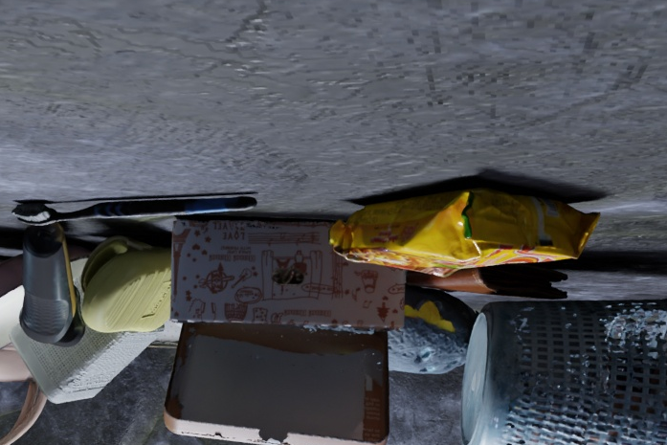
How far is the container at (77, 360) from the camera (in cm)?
87.5
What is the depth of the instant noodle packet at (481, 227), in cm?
53.0
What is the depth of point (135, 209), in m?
0.574
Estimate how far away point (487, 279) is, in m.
0.845
